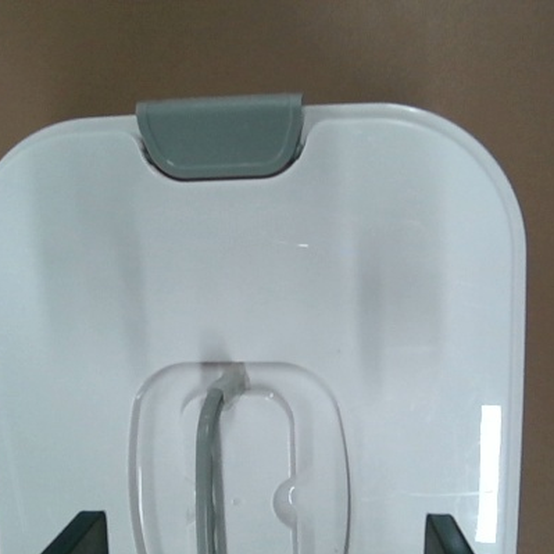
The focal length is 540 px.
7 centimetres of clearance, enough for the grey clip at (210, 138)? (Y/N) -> Y
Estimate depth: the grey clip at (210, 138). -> roughly 20.4 centimetres
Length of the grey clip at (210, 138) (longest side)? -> roughly 6.0 centimetres
